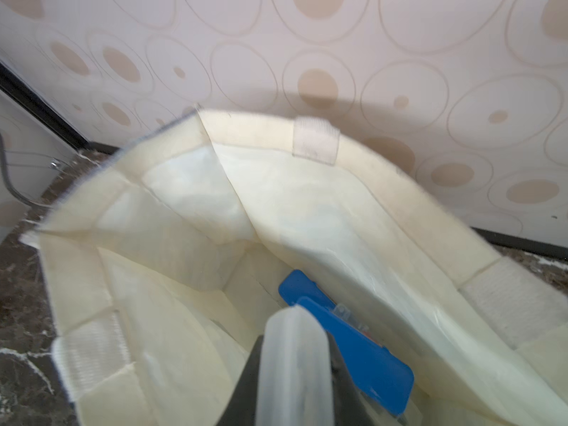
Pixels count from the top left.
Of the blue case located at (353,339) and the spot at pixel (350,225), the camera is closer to the spot at pixel (350,225).
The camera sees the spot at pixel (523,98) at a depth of 25 centimeters.
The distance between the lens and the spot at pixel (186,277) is 33 centimeters.
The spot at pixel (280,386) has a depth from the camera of 7 centimeters.
